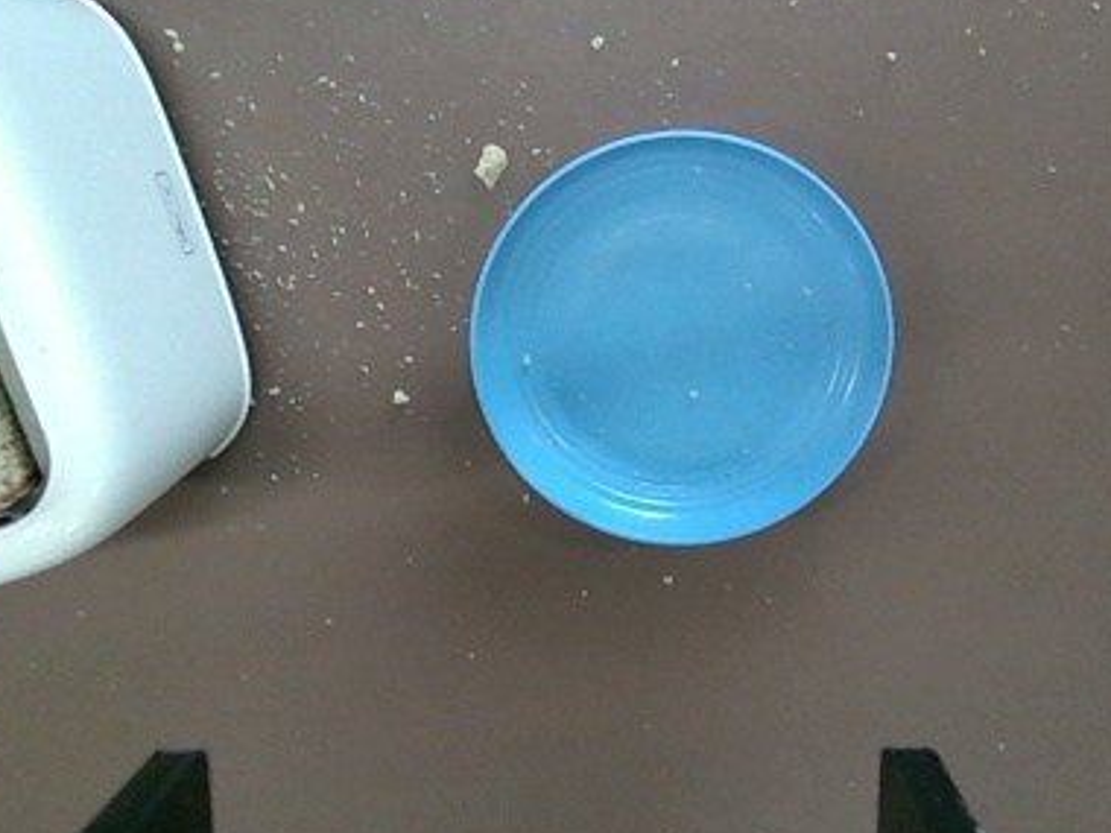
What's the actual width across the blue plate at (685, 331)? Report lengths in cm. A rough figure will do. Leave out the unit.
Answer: 20
